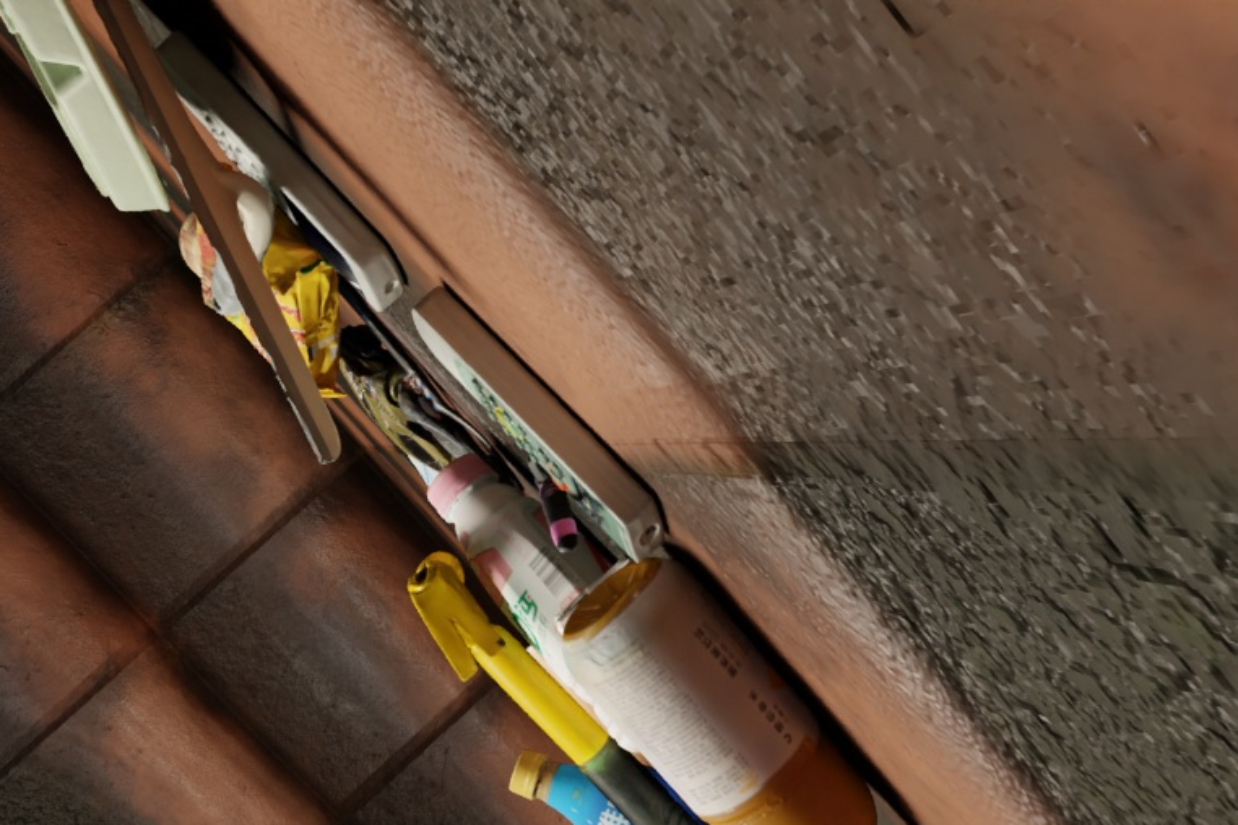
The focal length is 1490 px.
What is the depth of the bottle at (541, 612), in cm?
85.7
